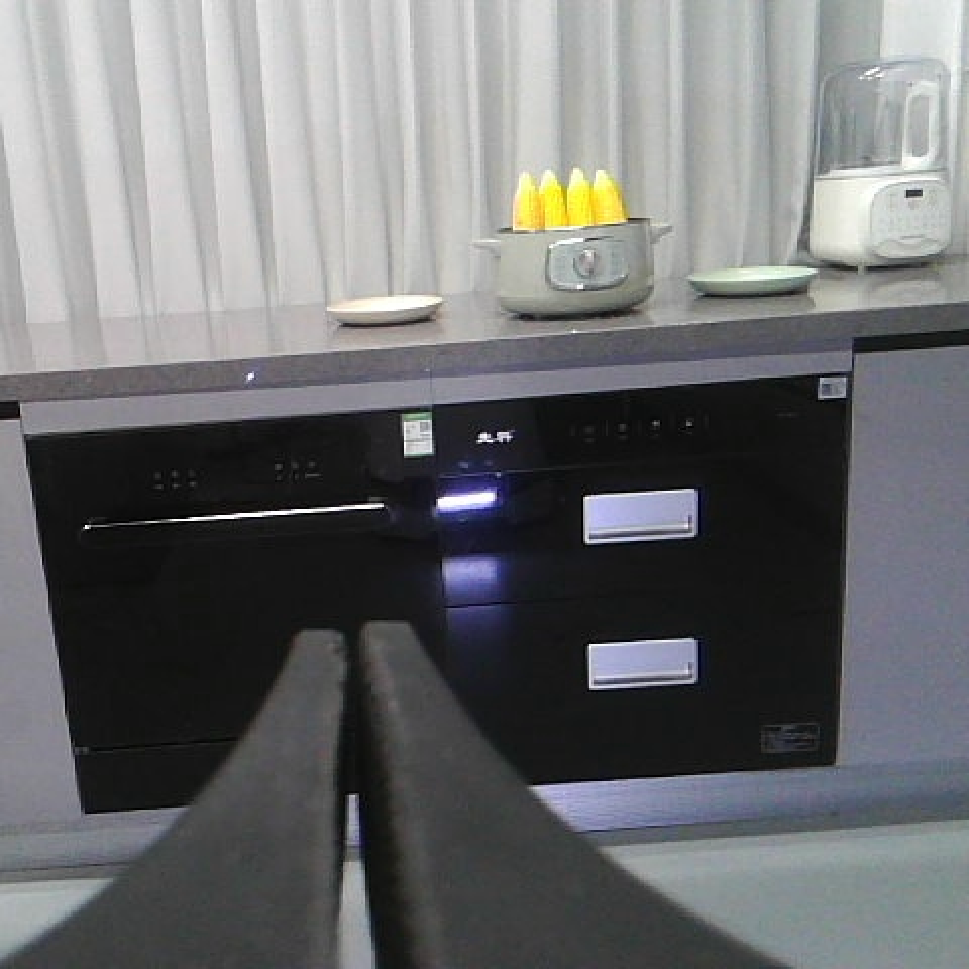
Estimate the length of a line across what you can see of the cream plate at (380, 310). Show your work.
Actual span ≈ 18.3 cm
Edges: (328, 310), (437, 310)
Apparent span = 437 - 328 = 109 px
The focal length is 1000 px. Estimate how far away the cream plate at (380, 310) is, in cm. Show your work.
Depth = focal length × actual span / apparent span = 1000 × 18.3 / 109 = 167.9 cm
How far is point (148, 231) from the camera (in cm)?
199.7
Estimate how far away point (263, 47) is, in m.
1.88
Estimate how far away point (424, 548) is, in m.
1.47
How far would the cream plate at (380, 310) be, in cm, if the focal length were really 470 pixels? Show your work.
Depth = focal length × actual span / apparent span = 470 × 18.3 / 109 = 78.9 cm
